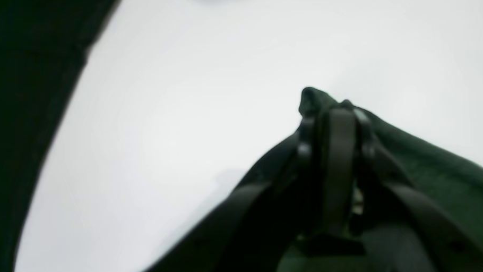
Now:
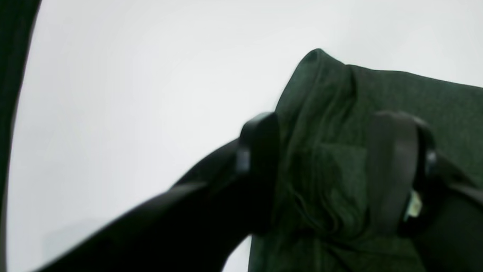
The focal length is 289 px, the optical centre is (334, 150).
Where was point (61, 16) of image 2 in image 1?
[64, 149]
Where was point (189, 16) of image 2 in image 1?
[183, 145]
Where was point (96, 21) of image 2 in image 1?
[96, 152]
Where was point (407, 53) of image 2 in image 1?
hidden
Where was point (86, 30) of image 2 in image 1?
[85, 161]
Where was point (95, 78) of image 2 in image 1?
[87, 206]
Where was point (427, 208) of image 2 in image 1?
on the gripper
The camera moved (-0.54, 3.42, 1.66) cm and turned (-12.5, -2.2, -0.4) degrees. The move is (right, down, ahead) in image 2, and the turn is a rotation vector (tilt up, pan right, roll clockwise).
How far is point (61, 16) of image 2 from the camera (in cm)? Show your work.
Match in image 1: (64, 149)
Lens distortion: too large to triangulate
Depth by eye ~ 15.6 cm
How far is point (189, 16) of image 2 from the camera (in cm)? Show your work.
Match in image 1: (183, 145)
Lens distortion: small
With the camera's turn undone = (183, 145) rotated by (12.5, 2.2, 0.4) degrees = (193, 80)
Parallax in y = 80 - 16 = 64 px
Pixels from centre = 80 - 150 = -70 px
Depth = (focal length * move down - pixels from centre * move ahead) / parallax = (289 * 3.42 - (-70) * 1.66) / 64 = (988.38 - (-116.2)) / 64 = 1104.58 / 64 = 17.3 cm
